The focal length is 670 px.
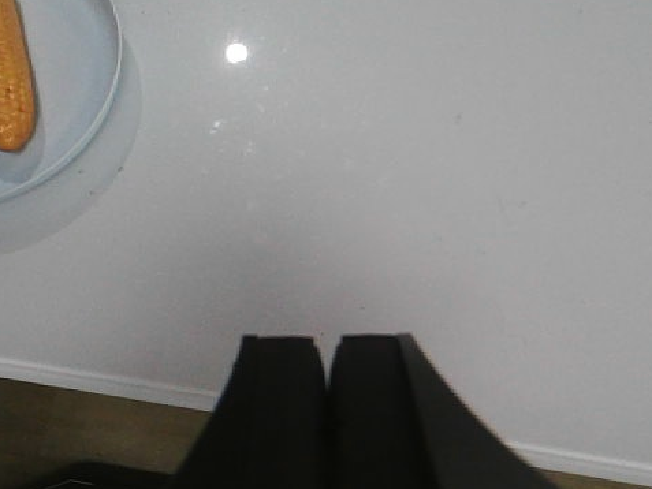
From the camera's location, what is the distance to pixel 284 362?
4.18 inches

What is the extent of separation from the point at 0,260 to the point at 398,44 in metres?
0.265

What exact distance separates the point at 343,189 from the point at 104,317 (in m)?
0.150

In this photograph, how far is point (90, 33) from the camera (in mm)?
417

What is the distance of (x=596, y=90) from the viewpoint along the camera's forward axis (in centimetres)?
39.8

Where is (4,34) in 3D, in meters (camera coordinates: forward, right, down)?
(0.380, -0.184, -0.120)

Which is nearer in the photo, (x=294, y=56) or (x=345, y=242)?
(x=345, y=242)

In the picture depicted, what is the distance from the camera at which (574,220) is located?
14.86 inches

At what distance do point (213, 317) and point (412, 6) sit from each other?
0.227 m

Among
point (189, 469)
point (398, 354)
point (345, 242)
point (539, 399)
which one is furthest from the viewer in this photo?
point (345, 242)

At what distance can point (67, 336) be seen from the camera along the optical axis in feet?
1.201

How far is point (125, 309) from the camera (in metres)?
0.370

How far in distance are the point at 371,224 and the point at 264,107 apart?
0.097m

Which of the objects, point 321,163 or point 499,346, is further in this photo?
point 321,163

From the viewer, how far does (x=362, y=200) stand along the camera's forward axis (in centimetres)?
38.4

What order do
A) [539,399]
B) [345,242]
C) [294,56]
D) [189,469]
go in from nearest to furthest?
[189,469] → [539,399] → [345,242] → [294,56]

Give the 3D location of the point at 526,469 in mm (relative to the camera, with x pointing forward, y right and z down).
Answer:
(81, 23, 26)

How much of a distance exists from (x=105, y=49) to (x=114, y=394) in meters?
0.208

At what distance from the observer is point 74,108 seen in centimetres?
40.2

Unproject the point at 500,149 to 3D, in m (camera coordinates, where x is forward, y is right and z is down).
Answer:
(0.390, 0.101, -0.055)

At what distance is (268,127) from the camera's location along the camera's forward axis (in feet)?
1.303

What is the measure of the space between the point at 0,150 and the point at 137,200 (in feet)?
0.290

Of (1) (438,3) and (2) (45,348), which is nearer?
(2) (45,348)
